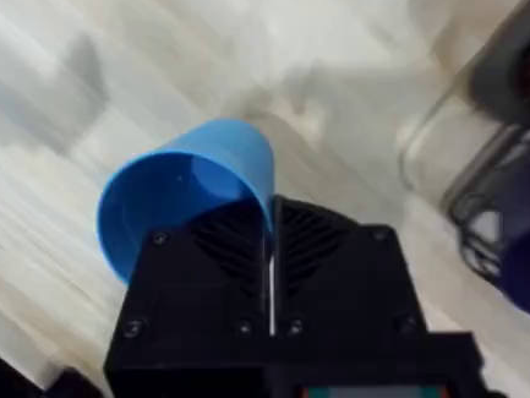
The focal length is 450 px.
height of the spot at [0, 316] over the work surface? 0 mm
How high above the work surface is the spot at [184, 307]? 284 mm
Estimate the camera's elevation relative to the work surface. 375 mm
